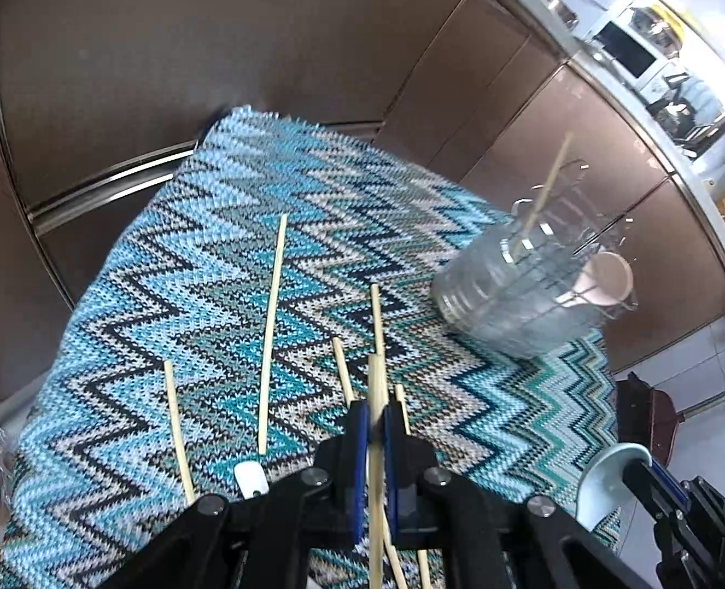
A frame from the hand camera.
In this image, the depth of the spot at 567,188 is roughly 86 cm.
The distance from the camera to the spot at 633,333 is 84 cm.
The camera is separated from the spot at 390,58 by 41 cm.
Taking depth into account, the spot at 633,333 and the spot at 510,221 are 101 cm apart.
